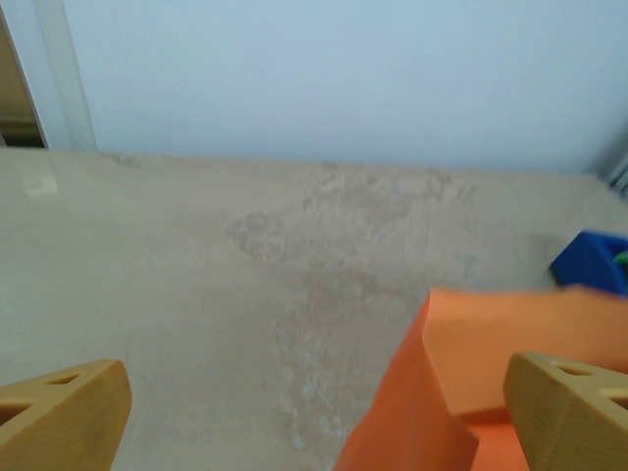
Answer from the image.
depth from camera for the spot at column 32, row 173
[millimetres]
438 mm
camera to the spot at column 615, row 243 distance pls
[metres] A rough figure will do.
0.42 m
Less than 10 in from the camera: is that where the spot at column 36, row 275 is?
no
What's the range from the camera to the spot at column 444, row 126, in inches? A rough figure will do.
25 in
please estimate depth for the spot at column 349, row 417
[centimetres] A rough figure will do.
30 cm
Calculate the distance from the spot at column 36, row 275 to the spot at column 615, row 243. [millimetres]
596 mm
